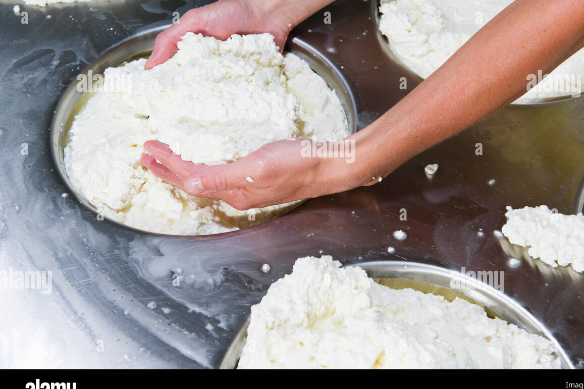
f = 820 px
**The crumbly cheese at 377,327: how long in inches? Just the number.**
8.7

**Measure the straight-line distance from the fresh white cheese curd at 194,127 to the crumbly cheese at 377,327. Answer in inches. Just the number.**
9.1

